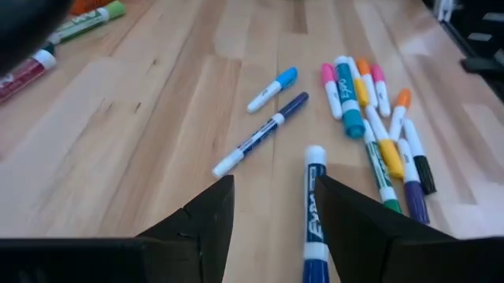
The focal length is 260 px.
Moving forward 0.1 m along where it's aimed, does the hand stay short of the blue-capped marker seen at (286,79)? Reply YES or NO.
YES.
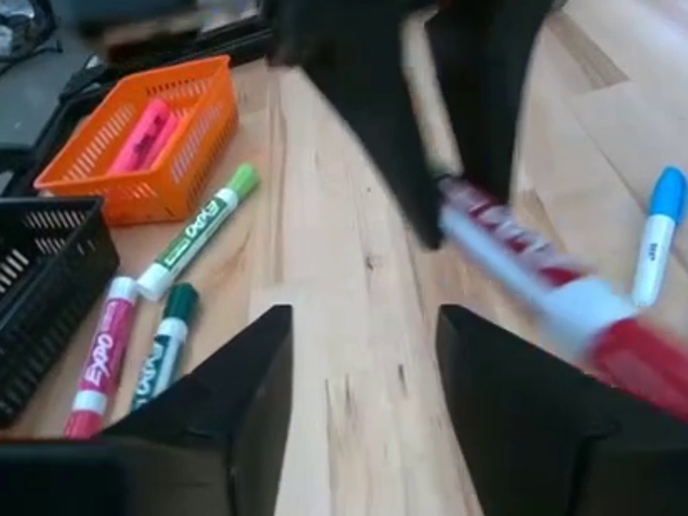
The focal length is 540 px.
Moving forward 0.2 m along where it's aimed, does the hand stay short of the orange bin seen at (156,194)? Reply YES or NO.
YES.
